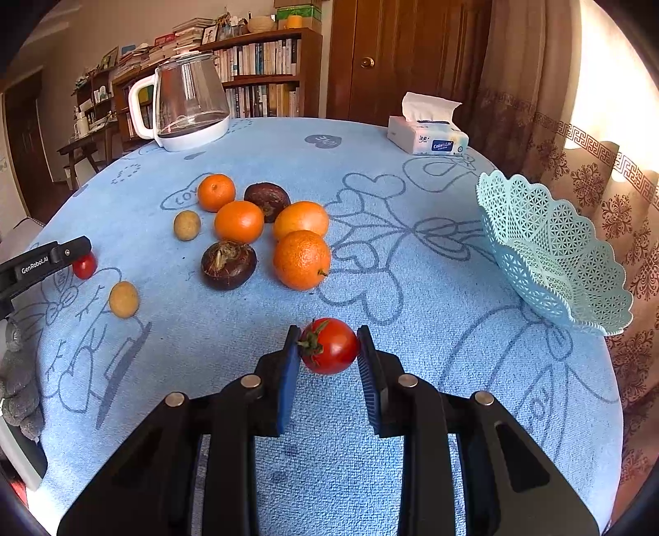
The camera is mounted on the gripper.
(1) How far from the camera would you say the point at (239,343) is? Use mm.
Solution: approximately 145mm
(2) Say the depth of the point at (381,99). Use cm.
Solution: approximately 111.7cm
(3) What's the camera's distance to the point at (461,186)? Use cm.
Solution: approximately 30.2cm
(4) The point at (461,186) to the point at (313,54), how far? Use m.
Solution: approximately 1.174m
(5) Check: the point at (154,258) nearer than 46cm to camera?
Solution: yes
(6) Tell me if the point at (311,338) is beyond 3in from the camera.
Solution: yes
